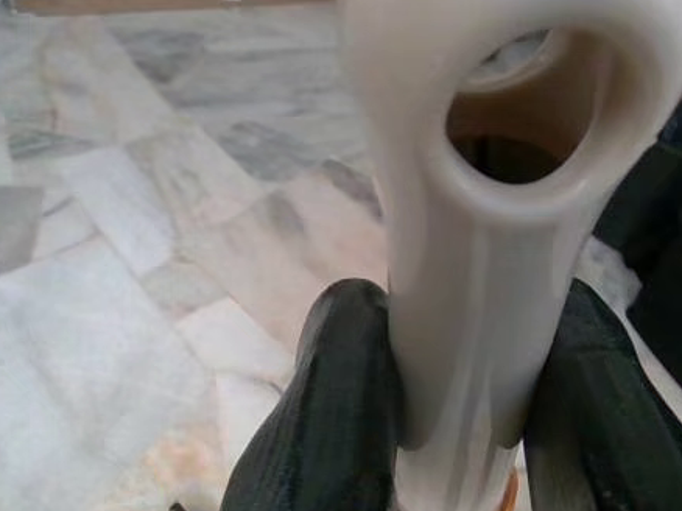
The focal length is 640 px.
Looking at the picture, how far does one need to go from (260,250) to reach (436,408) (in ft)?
3.794

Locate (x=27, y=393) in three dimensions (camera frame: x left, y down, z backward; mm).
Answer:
(456, 204, -976)

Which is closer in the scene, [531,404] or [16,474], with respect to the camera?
[531,404]

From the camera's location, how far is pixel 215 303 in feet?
3.693

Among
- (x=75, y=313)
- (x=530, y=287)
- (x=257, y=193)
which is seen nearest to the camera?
(x=530, y=287)

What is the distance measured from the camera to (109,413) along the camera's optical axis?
0.960m

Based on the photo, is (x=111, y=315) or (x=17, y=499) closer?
(x=17, y=499)

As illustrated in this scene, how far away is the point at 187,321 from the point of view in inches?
42.91

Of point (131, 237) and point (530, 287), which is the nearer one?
point (530, 287)

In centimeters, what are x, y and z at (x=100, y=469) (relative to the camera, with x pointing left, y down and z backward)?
(32.8, 29.6, -89.9)

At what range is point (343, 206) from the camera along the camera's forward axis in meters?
1.338

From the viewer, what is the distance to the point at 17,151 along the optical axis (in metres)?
1.360

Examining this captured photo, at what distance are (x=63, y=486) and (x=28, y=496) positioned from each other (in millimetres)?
41

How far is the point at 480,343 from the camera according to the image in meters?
0.071

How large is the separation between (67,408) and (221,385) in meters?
0.217

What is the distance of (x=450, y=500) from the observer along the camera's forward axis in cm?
10.0

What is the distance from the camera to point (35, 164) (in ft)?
4.386

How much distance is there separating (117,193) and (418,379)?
1.304 metres

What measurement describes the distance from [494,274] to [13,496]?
0.969m

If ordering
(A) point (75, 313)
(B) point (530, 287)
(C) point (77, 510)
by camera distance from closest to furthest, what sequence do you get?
(B) point (530, 287)
(C) point (77, 510)
(A) point (75, 313)

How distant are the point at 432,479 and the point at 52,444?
952 mm

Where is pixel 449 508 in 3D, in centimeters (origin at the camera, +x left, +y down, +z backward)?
(-1.8, 4.2, -10.2)

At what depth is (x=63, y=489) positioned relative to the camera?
0.876m
